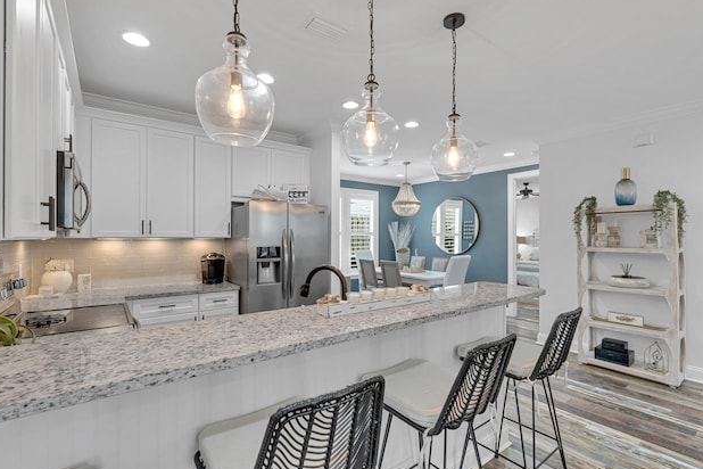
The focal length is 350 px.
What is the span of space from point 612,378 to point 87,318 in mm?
4368

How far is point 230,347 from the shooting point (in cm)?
104

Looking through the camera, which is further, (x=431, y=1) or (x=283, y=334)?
(x=431, y=1)

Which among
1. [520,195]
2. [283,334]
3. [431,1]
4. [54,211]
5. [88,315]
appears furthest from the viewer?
[520,195]

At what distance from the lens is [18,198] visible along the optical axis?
3.45ft

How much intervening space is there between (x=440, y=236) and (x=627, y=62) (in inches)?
181

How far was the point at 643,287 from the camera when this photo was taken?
3.39m

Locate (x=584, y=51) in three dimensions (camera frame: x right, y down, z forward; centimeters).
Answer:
(151, -118, 231)

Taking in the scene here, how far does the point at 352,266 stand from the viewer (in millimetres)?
6974

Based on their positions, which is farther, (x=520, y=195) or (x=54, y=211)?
(x=520, y=195)

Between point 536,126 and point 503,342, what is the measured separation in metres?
3.34

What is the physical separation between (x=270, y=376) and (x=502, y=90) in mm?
2807

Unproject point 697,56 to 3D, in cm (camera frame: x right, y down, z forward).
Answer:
(231, -119, 238)

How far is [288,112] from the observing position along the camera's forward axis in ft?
11.2

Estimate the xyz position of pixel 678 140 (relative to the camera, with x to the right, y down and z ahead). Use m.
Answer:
(3.05, -0.88, 3.33)

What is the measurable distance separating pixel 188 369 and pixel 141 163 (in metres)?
2.77

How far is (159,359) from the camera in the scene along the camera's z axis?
3.09ft

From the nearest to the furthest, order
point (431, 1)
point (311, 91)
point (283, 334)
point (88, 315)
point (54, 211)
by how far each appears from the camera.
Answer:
point (283, 334) < point (54, 211) < point (431, 1) < point (88, 315) < point (311, 91)

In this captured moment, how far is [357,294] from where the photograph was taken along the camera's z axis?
5.26 feet

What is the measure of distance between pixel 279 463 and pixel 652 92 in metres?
3.82

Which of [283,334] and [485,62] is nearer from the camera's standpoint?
[283,334]

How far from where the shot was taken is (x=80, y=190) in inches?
86.7

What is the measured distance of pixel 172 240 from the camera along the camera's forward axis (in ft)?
11.4
